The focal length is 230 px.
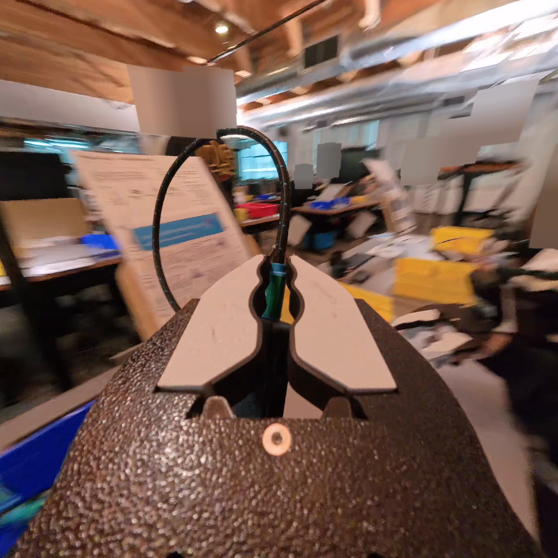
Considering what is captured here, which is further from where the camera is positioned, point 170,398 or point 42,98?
point 42,98

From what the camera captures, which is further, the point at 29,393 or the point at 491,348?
the point at 29,393

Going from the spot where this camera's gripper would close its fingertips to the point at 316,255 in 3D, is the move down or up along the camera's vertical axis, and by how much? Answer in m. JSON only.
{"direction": "up", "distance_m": 0.366}

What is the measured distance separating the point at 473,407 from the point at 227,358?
0.610 m

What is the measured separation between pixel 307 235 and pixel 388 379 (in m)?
4.018

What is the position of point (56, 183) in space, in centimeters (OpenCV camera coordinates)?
(-110.8, -47.5, 116.7)

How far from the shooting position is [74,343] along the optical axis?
5.960 feet

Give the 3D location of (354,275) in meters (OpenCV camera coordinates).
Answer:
(0.345, -0.014, 1.068)

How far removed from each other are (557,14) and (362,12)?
2.547 m

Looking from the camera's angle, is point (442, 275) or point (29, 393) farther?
point (29, 393)

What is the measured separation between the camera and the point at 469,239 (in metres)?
1.347

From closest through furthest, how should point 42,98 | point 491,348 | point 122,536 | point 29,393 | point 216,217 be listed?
1. point 122,536
2. point 491,348
3. point 216,217
4. point 29,393
5. point 42,98

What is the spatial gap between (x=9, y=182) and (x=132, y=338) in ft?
3.841

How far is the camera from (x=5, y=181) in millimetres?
1041

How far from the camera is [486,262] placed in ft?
3.615

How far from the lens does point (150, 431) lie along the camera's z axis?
0.054 meters

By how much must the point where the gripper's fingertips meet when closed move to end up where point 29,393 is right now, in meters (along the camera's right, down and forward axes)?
(-1.459, 0.681, 1.226)

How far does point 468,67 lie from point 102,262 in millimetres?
6114

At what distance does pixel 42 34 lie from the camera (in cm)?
339.6

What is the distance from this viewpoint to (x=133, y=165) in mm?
501

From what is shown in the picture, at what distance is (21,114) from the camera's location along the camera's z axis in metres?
4.774

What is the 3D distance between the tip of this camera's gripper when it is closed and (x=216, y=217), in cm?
50.0

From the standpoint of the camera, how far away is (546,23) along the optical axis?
10.641 ft

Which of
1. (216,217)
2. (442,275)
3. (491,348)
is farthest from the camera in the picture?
(442,275)

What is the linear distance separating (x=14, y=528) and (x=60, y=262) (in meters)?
1.473

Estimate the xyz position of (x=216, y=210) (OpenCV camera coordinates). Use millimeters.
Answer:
(-161, -176, 604)

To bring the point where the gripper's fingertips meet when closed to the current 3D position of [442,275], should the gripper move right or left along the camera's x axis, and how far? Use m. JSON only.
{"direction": "right", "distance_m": 0.700}
